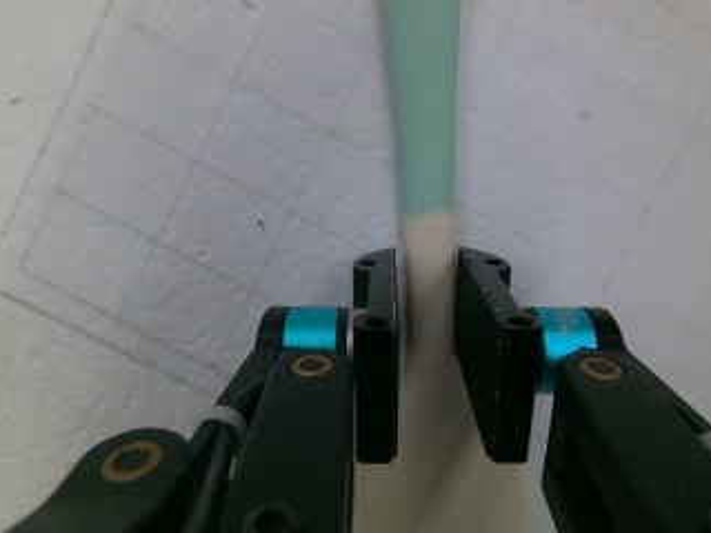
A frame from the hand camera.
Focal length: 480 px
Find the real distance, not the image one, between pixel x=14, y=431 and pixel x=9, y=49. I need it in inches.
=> approx. 3.3 in
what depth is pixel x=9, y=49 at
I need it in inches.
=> approx. 4.2 in
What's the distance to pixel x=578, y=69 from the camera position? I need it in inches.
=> approx. 4.1 in
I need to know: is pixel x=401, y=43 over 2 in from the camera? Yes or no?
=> yes
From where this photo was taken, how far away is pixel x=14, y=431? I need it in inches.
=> approx. 4.5 in
